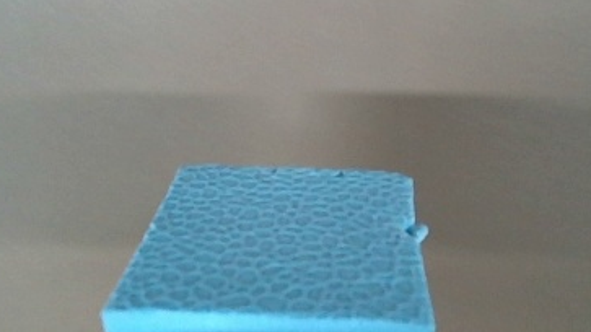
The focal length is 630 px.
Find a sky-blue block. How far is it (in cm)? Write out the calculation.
Pixel: (269, 313)
Endpoints: (105, 326), (433, 326)
Size in pixels = 433 − 105 = 328 px
True size ≈ 5.8 cm
Depth = focal length × true size / size in pixels = 630 × 5.8 / 328 = 11.1 cm
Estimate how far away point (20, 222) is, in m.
0.275
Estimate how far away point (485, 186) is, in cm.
25.7
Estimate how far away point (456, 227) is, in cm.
26.3
